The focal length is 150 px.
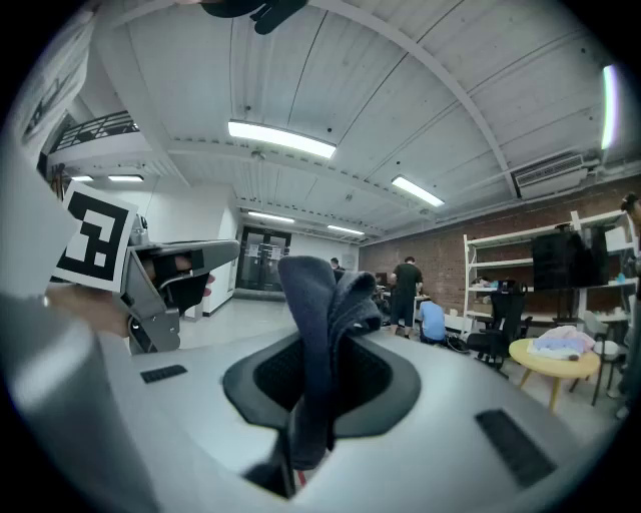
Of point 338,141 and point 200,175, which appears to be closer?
point 338,141

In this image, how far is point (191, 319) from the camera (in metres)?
2.155

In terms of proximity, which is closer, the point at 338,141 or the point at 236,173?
the point at 338,141

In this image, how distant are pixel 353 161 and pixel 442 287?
141.49 inches

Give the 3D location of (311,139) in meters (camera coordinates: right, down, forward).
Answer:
(-0.127, -1.223, 1.406)

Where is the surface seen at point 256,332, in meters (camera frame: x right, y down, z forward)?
(-1.221, 1.452, 2.438)

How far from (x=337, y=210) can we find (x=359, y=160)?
2116 millimetres

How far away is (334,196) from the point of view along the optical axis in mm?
3467

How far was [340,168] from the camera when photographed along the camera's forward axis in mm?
2429

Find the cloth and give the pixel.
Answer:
(323, 321)

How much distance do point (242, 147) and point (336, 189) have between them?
1993 mm

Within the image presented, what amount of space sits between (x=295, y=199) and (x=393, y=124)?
111.89 inches

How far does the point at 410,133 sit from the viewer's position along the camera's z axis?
1.472m

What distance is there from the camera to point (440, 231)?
3.425 meters

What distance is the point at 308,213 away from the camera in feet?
14.825

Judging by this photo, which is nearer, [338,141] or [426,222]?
[338,141]

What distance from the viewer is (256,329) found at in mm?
2583

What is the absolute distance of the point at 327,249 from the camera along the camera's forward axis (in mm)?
5851
